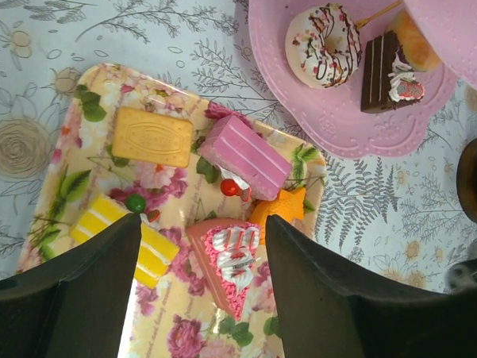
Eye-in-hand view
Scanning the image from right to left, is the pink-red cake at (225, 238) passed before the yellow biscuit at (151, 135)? yes
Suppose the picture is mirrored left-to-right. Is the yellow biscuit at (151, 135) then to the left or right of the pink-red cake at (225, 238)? right
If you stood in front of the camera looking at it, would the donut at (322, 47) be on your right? no
